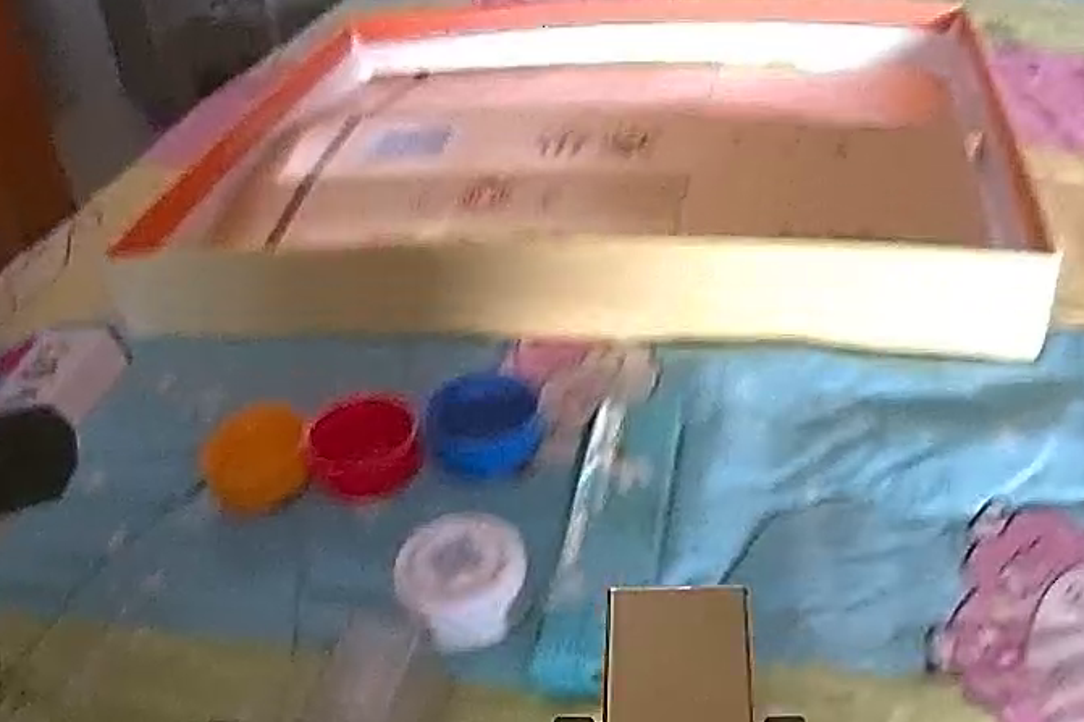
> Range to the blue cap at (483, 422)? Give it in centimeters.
25.1
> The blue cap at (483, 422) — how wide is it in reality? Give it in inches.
1.2
